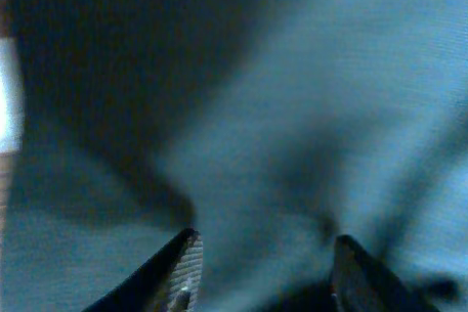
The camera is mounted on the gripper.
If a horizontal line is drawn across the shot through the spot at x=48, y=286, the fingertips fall above it.
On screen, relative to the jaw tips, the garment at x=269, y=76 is higher.
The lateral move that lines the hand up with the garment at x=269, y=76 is 1mm right.
